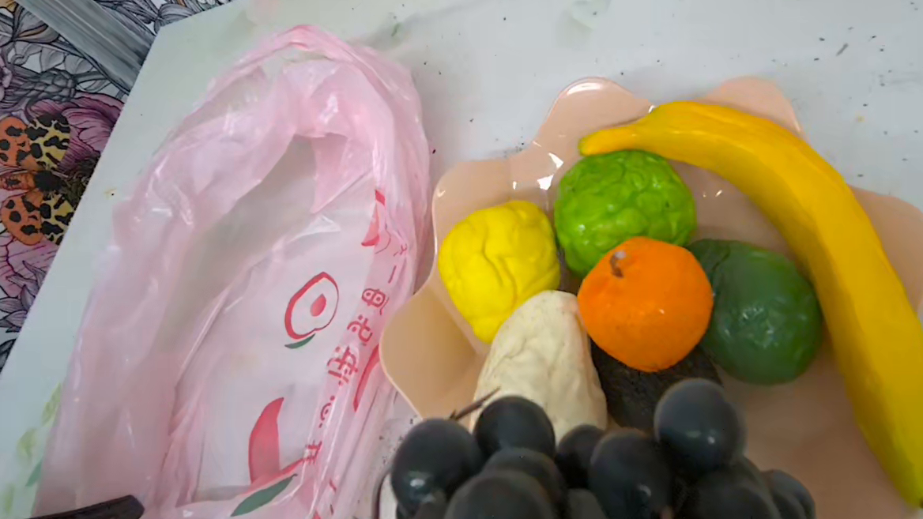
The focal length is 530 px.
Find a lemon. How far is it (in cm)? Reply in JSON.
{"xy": [497, 257], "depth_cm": 26.4}
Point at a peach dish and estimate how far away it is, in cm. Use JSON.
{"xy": [912, 227], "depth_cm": 21.6}
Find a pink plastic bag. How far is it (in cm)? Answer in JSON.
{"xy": [222, 334], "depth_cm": 43.0}
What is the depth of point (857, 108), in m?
0.31
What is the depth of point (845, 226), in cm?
21.6
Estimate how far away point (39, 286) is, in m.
0.61
